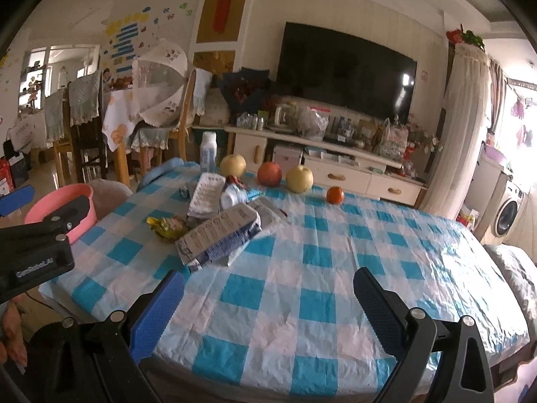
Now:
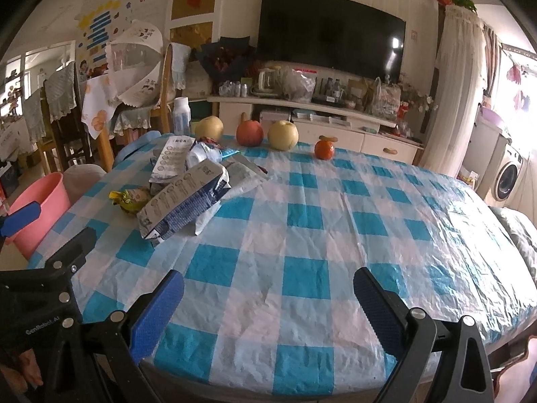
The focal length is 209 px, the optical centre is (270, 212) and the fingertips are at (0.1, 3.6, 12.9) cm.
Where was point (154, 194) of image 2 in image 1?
[192, 227]
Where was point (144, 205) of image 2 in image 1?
[182, 235]
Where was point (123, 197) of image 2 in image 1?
[161, 225]
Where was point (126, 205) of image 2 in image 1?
[163, 232]
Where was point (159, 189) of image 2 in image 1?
[196, 222]
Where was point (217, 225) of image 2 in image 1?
[245, 258]
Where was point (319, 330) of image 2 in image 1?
[326, 346]
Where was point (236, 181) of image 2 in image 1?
[265, 224]
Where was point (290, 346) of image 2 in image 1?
[304, 356]
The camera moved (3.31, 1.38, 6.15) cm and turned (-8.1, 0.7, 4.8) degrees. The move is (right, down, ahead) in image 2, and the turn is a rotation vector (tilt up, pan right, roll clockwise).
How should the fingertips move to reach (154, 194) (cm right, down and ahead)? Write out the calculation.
In image 1: (192, 227)
Lens distortion: too large to triangulate
Estimated depth ≈ 28.6 cm
Right of the camera ≈ -17.9 cm
Down from the camera ≈ -2.8 cm
From the fingertips = (right, down, depth) - fingertips = (-17.9, -2.8, 28.6) - (0.1, 3.6, 12.9) = (-18.0, -6.4, 15.7) cm
Would closing now pinch that exact spot? no
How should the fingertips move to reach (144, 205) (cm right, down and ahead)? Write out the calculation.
In image 1: (182, 235)
Lens distortion: too large to triangulate
Estimated depth ≈ 27.5 cm
Right of the camera ≈ -19.2 cm
Down from the camera ≈ -1.1 cm
From the fingertips = (right, down, depth) - fingertips = (-19.2, -1.1, 27.5) - (0.1, 3.6, 12.9) = (-19.3, -4.7, 14.6) cm
Would closing now pinch that exact spot? no
